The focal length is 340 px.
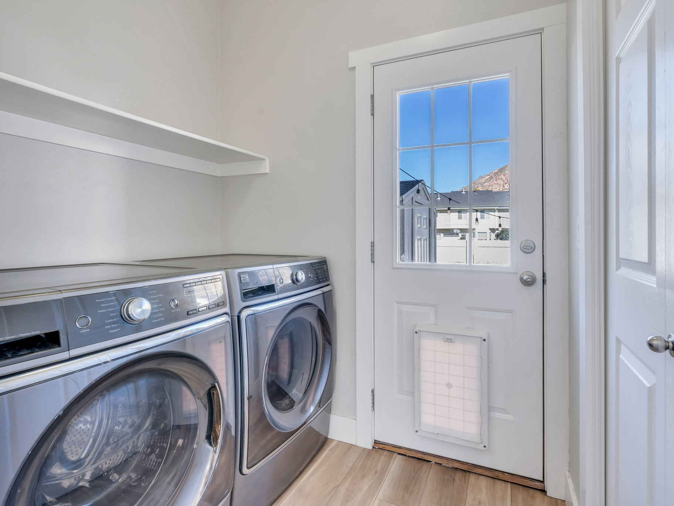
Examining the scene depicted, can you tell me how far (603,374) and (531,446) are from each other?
0.59 meters

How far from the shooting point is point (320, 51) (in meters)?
1.85

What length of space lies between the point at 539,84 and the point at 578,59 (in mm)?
302

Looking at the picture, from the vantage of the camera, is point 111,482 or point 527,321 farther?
point 527,321

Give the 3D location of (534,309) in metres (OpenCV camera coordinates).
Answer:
(0.84, 0.24, 1.42)

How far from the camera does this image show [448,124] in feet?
5.17

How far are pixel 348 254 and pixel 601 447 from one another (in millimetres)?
1225

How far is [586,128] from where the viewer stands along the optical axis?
3.40 feet

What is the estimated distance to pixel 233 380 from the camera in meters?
1.13

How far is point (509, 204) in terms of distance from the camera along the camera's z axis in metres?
1.47

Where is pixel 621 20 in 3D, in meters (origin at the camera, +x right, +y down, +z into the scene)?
(0.75, -0.61, 0.87)

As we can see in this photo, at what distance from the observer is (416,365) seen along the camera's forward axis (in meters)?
1.60

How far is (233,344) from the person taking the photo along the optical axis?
1.15 metres

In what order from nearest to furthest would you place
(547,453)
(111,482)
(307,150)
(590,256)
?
(111,482)
(590,256)
(547,453)
(307,150)

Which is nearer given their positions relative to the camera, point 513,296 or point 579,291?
point 579,291

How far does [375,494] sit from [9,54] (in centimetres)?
215

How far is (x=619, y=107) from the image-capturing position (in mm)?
911

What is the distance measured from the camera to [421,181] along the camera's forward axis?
1.64m

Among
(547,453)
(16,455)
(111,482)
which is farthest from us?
(547,453)

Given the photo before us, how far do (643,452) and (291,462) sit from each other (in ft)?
3.95

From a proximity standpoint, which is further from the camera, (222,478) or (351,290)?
(351,290)

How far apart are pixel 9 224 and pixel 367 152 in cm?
144

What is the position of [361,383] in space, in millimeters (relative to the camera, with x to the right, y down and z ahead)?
(126, 662, 1743)
